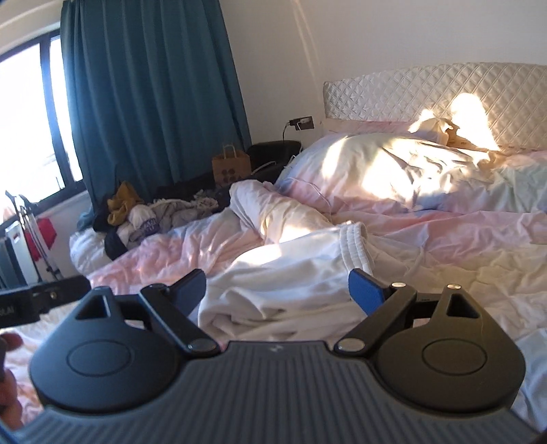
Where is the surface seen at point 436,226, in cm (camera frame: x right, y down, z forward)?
(38.2, 3.4, 53.7)

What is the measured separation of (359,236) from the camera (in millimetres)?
409

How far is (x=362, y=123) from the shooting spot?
3.887ft

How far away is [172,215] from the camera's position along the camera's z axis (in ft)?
4.663

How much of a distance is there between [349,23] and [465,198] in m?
1.100

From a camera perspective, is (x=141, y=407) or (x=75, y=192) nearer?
(x=141, y=407)

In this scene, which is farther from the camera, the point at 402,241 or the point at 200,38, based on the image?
the point at 200,38

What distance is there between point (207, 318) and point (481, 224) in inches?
25.70

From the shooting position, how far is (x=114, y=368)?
0.043 meters

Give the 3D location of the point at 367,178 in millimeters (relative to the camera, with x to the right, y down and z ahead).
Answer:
(263, -103, 725)

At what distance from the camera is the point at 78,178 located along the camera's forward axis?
1.527m

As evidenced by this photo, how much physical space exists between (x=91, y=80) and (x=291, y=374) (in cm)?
207.6

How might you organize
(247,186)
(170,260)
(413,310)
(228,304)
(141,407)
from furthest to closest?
(247,186)
(170,260)
(228,304)
(413,310)
(141,407)

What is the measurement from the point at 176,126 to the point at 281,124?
0.849 m

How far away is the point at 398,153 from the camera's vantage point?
27.49 inches

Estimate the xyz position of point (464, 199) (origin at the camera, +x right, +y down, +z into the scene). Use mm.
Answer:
(514, -35, 572)

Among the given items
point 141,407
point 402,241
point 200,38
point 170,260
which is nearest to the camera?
point 141,407

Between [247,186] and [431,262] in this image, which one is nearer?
[431,262]

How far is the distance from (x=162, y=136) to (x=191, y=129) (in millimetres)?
266

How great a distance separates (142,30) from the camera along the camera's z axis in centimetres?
143.7

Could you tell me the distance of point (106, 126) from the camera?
1444mm

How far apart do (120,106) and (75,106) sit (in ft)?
1.205

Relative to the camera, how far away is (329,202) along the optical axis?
31.89 inches
